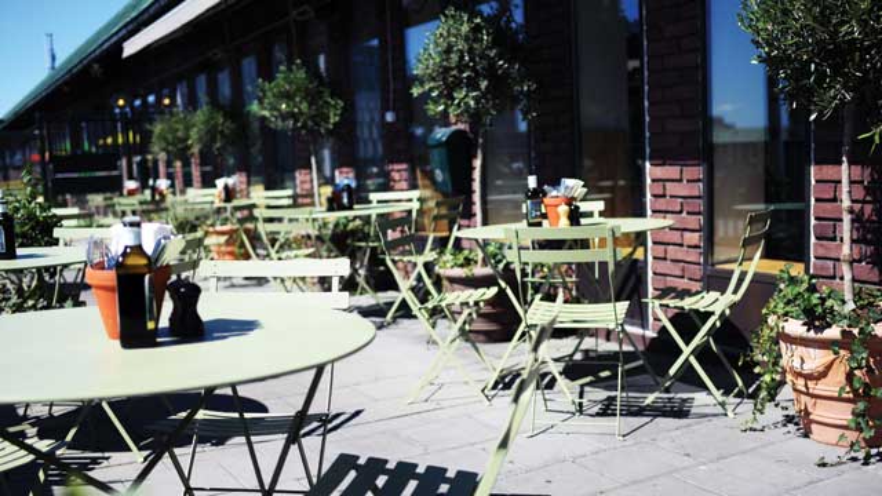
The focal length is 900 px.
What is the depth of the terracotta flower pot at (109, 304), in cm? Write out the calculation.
Edge pixels: (84, 277), (170, 277)
Physical span ≈ 20.8 cm
Apparent span = 170 - 84 = 86 px
Distance from the camera = focal length · physical span / apparent span = 900 · 20.8 / 86 = 217.7 cm
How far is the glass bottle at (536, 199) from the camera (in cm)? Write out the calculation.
Edge pixels: (535, 174), (534, 224)
Physical span ≈ 25.4 cm
Apparent span = √((535 - 534)² + (224 - 174)²) = 50 px
Distance from the camera = focal length · physical span / apparent span = 900 · 25.4 / 50 = 457.2 cm
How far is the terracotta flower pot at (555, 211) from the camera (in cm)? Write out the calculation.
Edge pixels: (557, 195), (557, 227)
Physical span ≈ 15.4 cm
Apparent span = 227 - 195 = 32 px
Distance from the camera = focal length · physical span / apparent span = 900 · 15.4 / 32 = 433.1 cm
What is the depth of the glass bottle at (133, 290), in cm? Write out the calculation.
Edge pixels: (132, 216), (140, 348)
Physical span ≈ 31.1 cm
Apparent span = √((140 - 132)² + (348 - 216)²) = 132 px
Distance from the camera = focal length · physical span / apparent span = 900 · 31.1 / 132 = 212.0 cm
